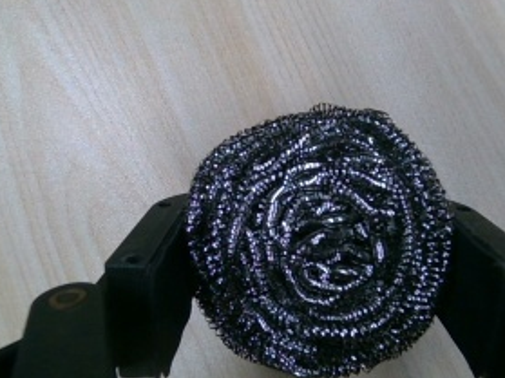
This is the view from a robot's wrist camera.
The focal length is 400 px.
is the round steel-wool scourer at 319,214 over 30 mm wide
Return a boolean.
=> True
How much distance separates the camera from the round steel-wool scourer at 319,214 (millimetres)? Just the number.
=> 63
